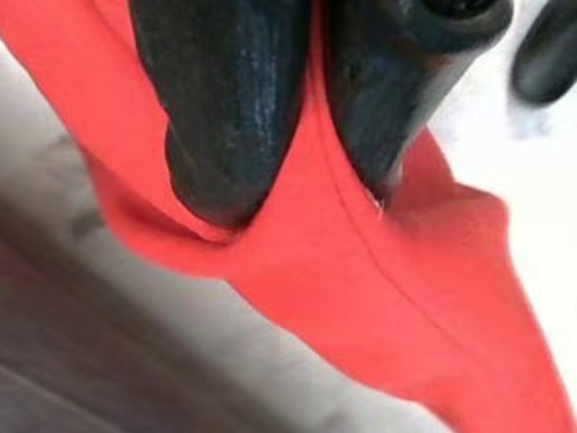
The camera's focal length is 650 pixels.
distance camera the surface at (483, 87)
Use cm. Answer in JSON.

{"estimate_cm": 66.1}

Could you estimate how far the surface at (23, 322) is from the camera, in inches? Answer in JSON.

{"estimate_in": 14.8}

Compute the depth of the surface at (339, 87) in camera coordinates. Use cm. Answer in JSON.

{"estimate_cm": 6.3}

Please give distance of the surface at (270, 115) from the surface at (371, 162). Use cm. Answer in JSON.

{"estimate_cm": 1.3}

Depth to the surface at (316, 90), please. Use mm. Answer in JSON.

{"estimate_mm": 65}

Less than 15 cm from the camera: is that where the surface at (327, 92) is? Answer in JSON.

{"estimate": true}

